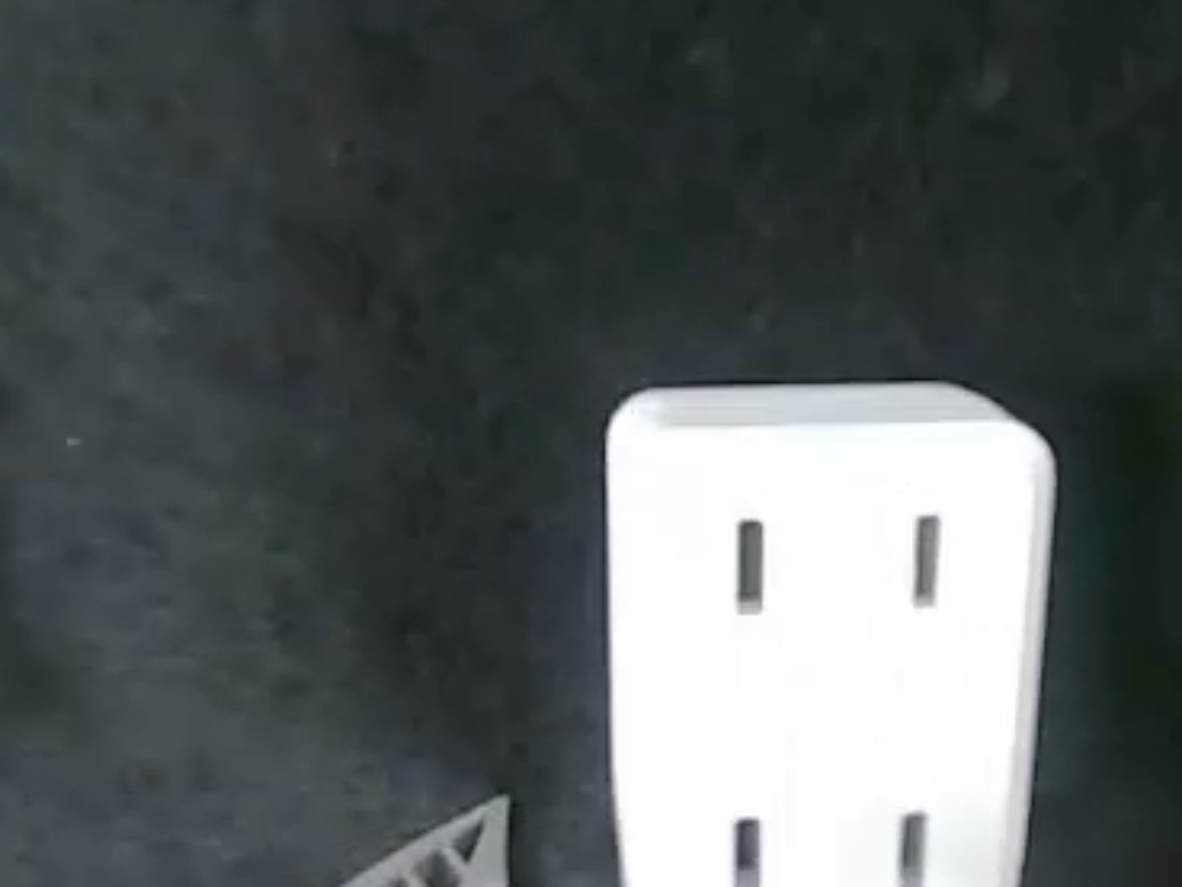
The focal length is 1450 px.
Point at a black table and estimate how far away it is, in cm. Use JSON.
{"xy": [248, 62], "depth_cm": 11.7}
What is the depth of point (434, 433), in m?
0.124
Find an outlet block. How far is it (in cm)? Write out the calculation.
Position in the image: (824, 613)
Edges: (610, 741), (1033, 741)
Size in the image = 1033 - 610 = 423 px
Actual size ~ 3.2 cm
Depth = focal length * actual size / size in the image = 1450 * 3.2 / 423 = 11.0 cm
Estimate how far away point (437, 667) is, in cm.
13.0
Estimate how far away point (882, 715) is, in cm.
11.0
